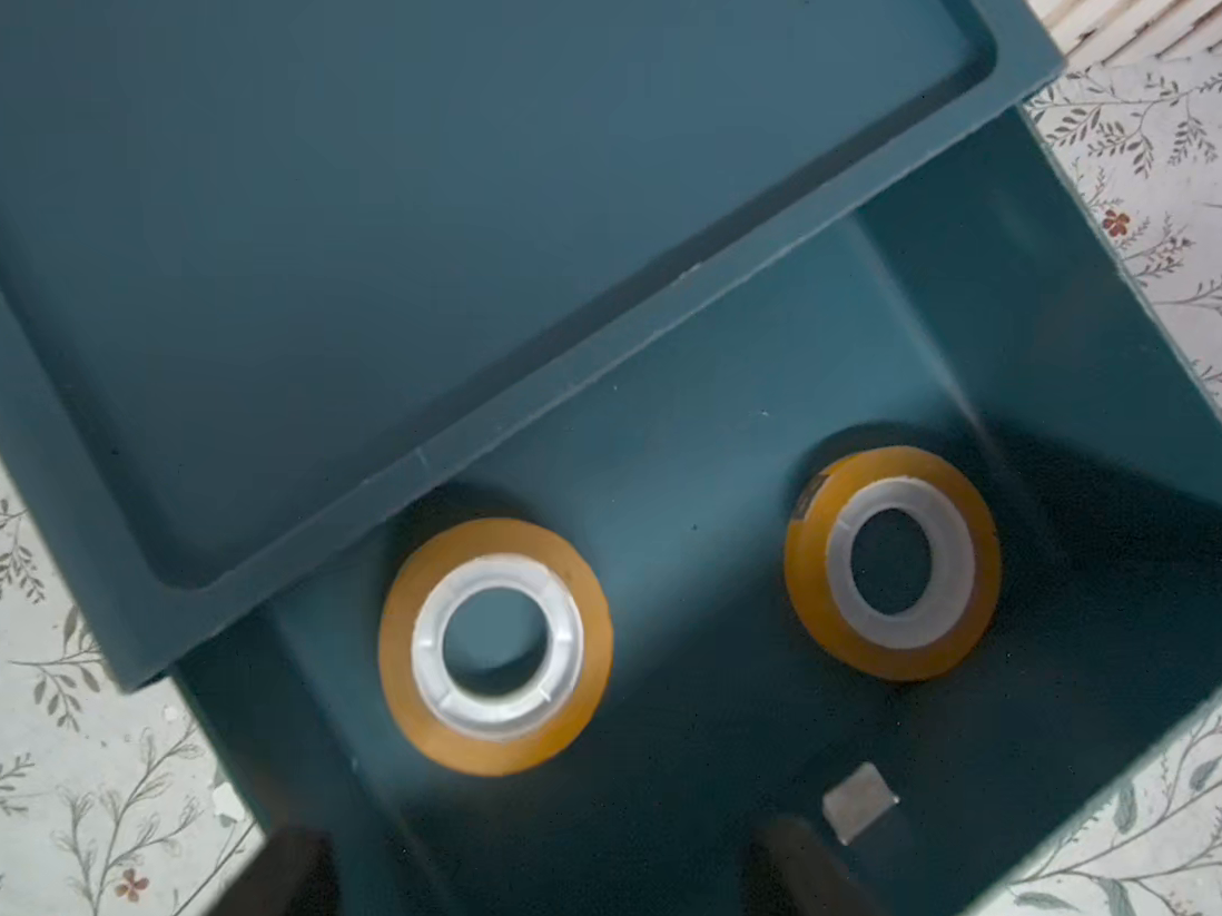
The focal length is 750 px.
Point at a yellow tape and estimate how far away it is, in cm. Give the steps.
Position in the image: (902, 665)
Edge pixels: (785, 564), (1001, 564)
Size in pixels = 1001 − 785 = 216 px
True size ≈ 5.8 cm
Distance from the camera = focal length × true size ÷ size in pixels = 750 × 5.8 ÷ 216 = 20.1 cm
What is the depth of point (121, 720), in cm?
31.2
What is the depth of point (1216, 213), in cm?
38.3
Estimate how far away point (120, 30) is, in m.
0.12
